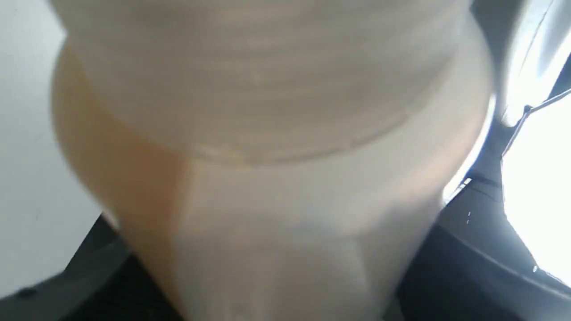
Say which is nearer to the lens: the point at column 6, row 87 or the point at column 47, row 271. -> The point at column 6, row 87.
If I drew a straight line from the point at column 44, row 25 to the point at column 6, row 87, how long would it be? I need it in millimeters. -> 47 millimeters.
If you measured from the camera, would the point at column 30, row 39 or the point at column 14, row 278 be closer? -> The point at column 30, row 39.
is the point at column 44, row 25 closer than 120 millimeters to the camera
Return a boolean. -> False
Give me the direct distance from the point at column 14, row 278 to the point at column 14, row 123. I need it in millimeters. -> 139 millimeters.
how far is the point at column 30, row 39 from the point at column 33, row 72 in real life
I need it in millimeters. -> 23 millimeters.
the depth at the point at column 14, row 123? I need it in millimeters. -> 267 millimeters.
